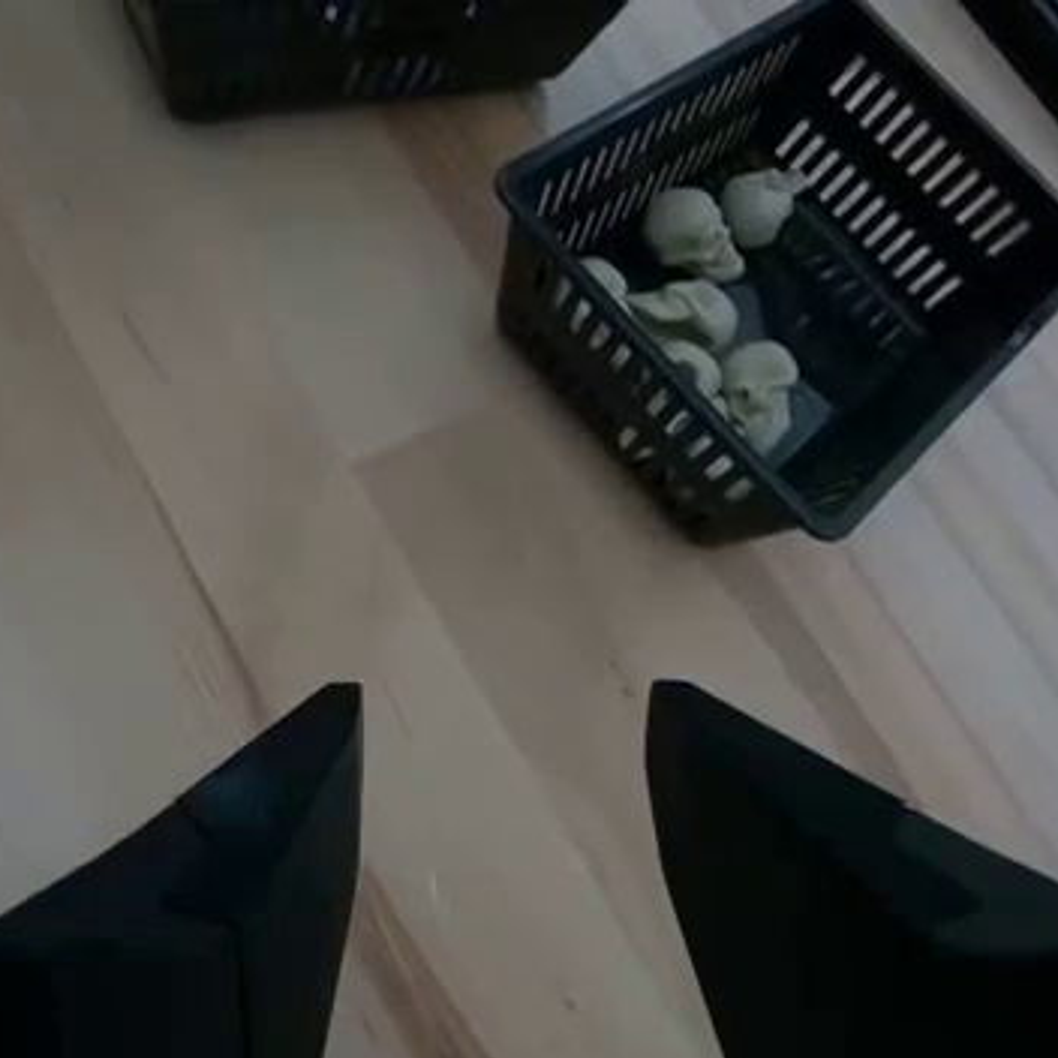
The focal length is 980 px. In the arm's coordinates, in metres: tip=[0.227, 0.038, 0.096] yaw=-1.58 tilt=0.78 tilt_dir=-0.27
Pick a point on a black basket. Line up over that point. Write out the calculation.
Black basket: at (936, 253)
Going straight down, the gripper lands at: (342, 821)
Offset right in the image ≈ 0.177 m
Offset up in the image ≈ 0.173 m
Image right, in the arm's axes = (cos(yaw), sin(yaw)) = (cos(-1.58), sin(-1.58)) = (-0.009, -1.000)
Image up, in the arm's axes = (-sin(yaw), cos(yaw)) = (1.000, -0.009)
Move = offset right × image right + offset up × image up = 0.177 × (-0.009, -1.000) + 0.173 × (1.000, -0.009) = (0.171, -0.179) m
New position = tip + move = (0.227, 0.038) + (0.171, -0.179) = (0.398, -0.141) m
Length of the move = √(0.171² + (-0.179)²) = 0.248 m
Lined up to begin with (within 0.02 m)? 0.248 ≥ 0.02, so no
